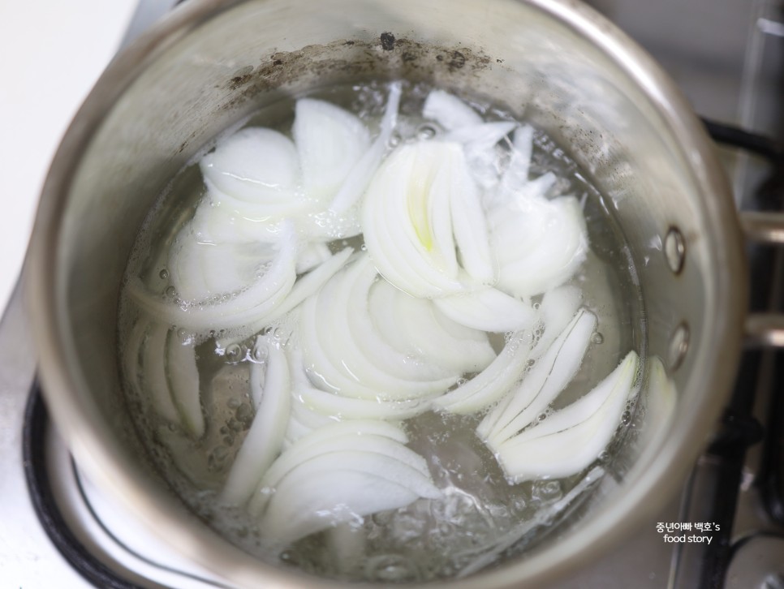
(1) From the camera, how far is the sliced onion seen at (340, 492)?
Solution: Roughly 258 mm.
